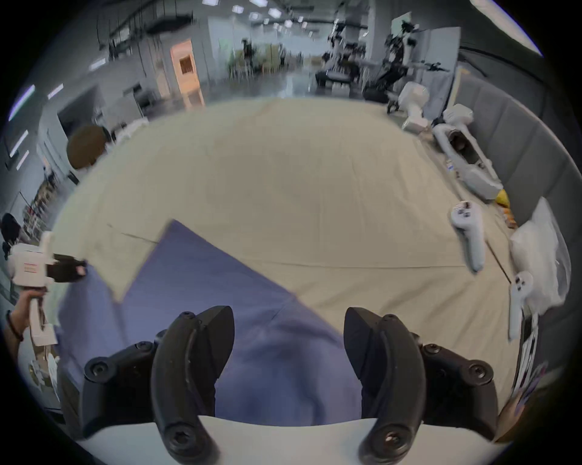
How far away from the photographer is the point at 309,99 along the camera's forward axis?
0.566 metres

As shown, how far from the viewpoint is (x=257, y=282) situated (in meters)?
0.175

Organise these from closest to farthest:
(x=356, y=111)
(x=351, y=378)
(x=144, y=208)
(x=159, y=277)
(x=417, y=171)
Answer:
1. (x=351, y=378)
2. (x=159, y=277)
3. (x=144, y=208)
4. (x=417, y=171)
5. (x=356, y=111)

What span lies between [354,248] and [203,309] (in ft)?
0.609

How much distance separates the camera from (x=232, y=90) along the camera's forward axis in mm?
2955

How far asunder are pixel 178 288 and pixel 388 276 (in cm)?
24.7

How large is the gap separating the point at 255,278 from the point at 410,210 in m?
0.250

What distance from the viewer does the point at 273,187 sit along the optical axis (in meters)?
0.257

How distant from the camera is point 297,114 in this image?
1.466ft

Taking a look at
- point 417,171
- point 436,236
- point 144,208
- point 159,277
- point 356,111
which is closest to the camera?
point 159,277

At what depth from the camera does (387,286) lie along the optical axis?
0.560ft

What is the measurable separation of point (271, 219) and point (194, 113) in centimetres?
71.4

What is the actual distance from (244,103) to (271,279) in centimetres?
70.1

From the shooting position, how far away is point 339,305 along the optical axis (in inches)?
6.39

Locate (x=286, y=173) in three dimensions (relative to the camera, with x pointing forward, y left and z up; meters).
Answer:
(0.275, 0.008, 0.098)

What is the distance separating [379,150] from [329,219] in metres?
0.256

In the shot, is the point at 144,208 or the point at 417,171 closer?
the point at 144,208

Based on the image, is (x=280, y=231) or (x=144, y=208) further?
(x=144, y=208)

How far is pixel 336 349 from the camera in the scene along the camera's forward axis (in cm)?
13.5

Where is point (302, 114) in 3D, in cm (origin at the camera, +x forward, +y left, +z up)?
(44.7, -3.5, 36.2)

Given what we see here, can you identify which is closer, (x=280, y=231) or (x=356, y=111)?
(x=280, y=231)

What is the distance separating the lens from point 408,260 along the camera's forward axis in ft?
0.614

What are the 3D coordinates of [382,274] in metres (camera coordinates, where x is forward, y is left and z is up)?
(0.179, -0.106, -0.049)
